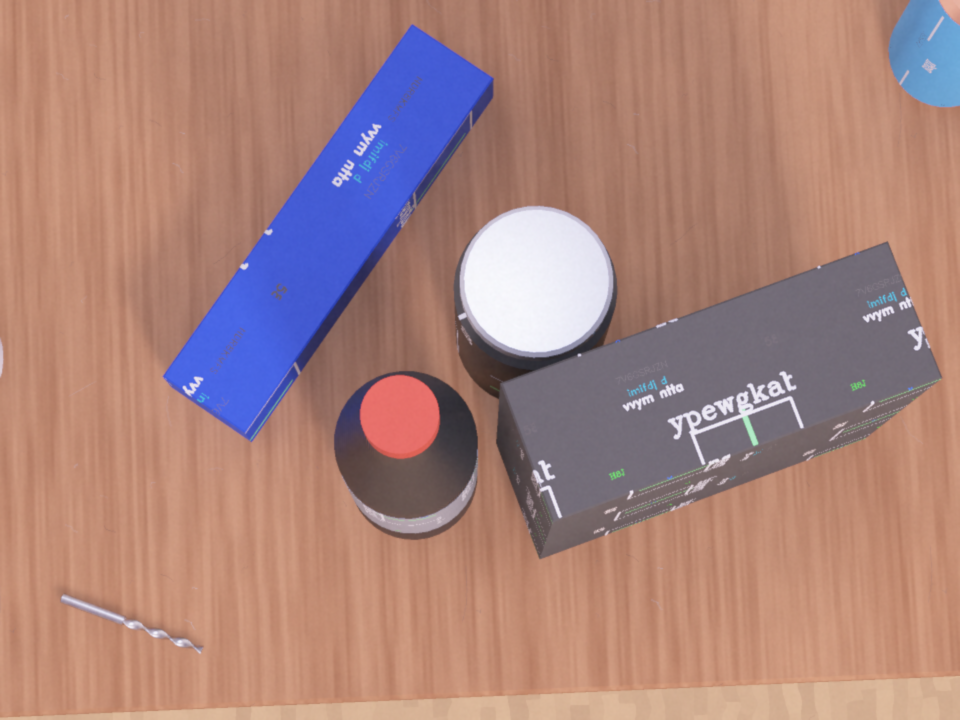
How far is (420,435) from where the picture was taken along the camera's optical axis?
39.56 inches

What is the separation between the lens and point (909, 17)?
1.199 meters

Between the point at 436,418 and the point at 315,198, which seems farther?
the point at 315,198

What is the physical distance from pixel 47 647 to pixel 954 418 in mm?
436

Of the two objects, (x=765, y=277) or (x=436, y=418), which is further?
(x=765, y=277)

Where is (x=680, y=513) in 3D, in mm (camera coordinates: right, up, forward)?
(93, -72, 1232)

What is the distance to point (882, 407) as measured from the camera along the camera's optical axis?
1071 millimetres

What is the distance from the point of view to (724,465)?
1064 mm

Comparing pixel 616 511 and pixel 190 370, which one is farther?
pixel 190 370

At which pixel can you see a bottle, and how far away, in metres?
[408, 454], 1.010 metres

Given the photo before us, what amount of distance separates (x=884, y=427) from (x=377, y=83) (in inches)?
11.26

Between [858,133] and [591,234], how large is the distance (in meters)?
0.213

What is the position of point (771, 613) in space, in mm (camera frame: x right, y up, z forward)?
(135, -118, 1226)

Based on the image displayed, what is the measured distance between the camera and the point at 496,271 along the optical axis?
3.608ft

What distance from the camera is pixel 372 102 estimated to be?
4.006ft

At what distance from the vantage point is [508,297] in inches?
43.24

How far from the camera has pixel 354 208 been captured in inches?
47.78

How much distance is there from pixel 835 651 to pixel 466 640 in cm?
17.1
